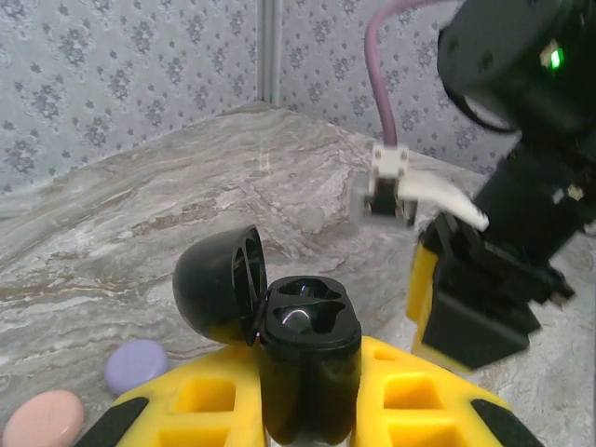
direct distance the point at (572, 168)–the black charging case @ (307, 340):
19 cm
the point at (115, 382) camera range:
29 cm
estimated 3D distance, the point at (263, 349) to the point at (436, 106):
74 cm
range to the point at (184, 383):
7 cm
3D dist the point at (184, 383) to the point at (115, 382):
28 cm
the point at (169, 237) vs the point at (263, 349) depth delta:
39 cm
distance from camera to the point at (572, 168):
18 cm
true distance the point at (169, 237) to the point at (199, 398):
42 cm
